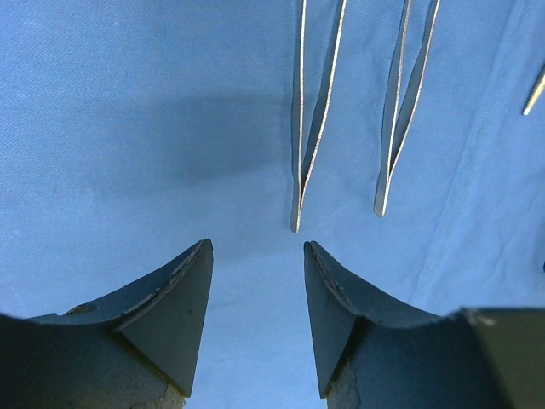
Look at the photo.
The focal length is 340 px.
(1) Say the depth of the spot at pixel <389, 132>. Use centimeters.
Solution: It's roughly 19.7 centimeters from the lens.
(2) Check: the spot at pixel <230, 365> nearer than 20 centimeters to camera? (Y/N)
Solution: N
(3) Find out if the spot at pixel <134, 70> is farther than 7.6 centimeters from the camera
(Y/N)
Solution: Y
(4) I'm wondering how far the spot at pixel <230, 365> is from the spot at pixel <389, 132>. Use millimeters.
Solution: That's roughly 211 millimeters.
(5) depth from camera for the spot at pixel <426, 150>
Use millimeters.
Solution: Somewhere near 215 millimeters.
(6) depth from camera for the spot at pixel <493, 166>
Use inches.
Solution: Approximately 9.4 inches.
